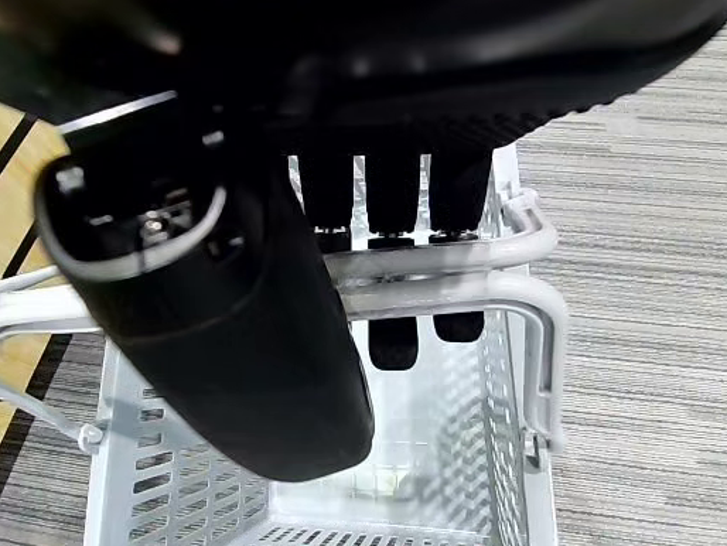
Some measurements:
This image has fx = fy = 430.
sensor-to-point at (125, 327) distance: 6.0 centimetres
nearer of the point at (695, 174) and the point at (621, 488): The point at (621, 488)
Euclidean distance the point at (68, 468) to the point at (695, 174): 113.5 centimetres
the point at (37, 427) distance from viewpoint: 59.8 centimetres
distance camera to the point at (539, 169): 82.5 centimetres
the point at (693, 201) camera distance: 76.2 centimetres
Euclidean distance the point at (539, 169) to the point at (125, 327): 87.5 centimetres
